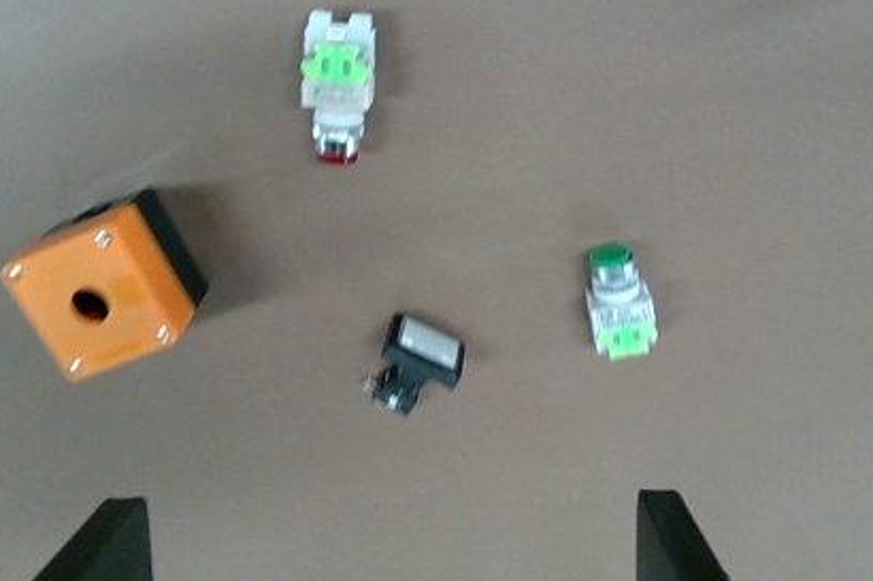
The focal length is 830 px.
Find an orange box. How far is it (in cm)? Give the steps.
Location: (111, 286)
Edge pixels: (37, 329), (183, 247)
Size in pixels = √((183 − 37)² + (329 − 247)²) = 167 px
Physical size ≈ 9.1 cm
Distance = focal length × physical size ÷ size in pixels = 830 × 9.1 ÷ 167 = 45.2 cm
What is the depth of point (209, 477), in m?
0.570
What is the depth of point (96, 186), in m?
0.495
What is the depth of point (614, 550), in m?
0.589
